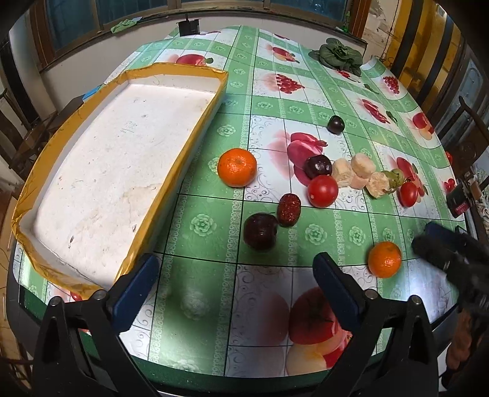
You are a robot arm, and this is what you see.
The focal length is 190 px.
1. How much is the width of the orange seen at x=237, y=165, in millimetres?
35 mm
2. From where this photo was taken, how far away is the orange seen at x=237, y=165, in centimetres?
15.8 cm
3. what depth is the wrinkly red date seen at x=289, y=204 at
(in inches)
6.0 in
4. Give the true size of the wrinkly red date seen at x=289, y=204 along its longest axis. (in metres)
0.029 m
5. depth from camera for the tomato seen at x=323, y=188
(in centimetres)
15.4 cm
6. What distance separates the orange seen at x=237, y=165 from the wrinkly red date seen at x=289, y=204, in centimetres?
5.5 cm
